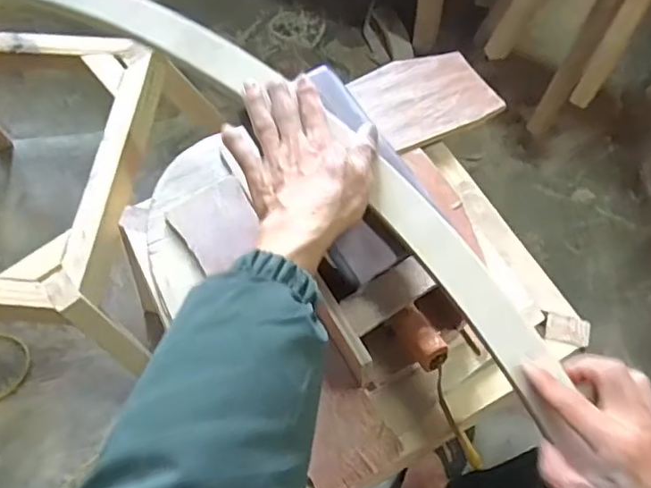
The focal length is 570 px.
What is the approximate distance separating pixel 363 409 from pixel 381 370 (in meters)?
0.050

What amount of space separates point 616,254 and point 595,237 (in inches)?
2.09

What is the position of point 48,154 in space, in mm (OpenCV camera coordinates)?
(-627, -204, 1308)

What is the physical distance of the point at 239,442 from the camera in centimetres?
30.1

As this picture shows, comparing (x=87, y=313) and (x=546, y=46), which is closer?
(x=87, y=313)

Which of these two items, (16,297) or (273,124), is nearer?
(273,124)

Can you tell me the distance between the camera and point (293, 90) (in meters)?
0.526

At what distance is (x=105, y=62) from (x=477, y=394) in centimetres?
73.8

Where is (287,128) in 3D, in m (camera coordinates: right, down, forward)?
(-0.033, -0.102, 0.501)

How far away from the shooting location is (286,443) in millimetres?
320

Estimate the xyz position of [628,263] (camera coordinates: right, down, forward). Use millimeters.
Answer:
(617, 39, 1138)

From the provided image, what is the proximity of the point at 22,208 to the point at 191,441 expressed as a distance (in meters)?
1.171

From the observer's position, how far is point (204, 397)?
29.8 centimetres

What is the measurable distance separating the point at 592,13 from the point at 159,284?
85.8 centimetres

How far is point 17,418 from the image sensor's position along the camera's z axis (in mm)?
1061

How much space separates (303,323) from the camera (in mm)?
349

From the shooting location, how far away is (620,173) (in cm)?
119.6

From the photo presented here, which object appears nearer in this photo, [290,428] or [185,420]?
[185,420]

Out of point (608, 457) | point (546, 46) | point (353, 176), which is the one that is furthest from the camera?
point (546, 46)

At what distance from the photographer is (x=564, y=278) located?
1.139 metres

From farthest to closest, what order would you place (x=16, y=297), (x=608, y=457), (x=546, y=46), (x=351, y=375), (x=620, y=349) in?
(x=546, y=46), (x=620, y=349), (x=16, y=297), (x=351, y=375), (x=608, y=457)

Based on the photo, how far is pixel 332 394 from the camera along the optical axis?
627 millimetres

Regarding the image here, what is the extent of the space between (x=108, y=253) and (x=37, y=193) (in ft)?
2.030
